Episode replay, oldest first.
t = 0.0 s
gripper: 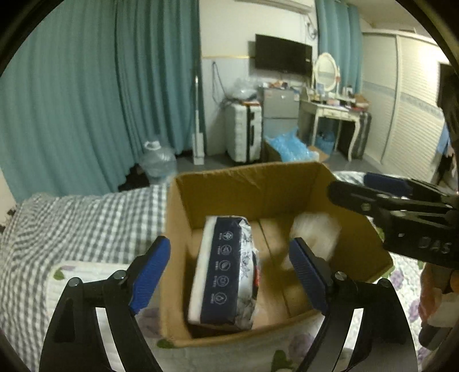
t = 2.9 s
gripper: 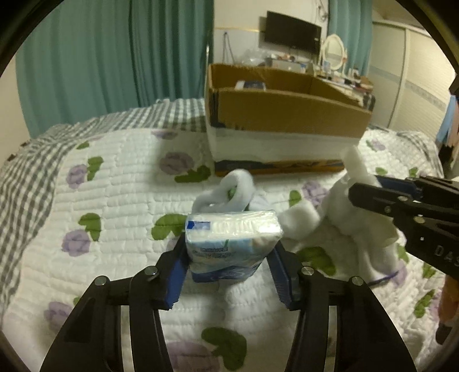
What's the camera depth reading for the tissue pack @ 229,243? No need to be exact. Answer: 0.09 m
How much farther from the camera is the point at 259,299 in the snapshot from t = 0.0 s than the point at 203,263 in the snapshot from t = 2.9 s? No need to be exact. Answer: 0.09 m
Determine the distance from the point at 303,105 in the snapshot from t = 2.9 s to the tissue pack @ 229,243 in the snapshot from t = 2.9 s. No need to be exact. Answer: 0.15 m
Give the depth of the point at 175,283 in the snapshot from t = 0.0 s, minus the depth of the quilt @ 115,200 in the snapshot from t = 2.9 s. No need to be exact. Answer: -0.04 m
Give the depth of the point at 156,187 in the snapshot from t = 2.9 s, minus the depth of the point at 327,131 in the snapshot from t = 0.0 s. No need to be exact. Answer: -1.72 m
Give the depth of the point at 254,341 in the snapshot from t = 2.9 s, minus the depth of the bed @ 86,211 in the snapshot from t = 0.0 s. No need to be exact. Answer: -0.20 m
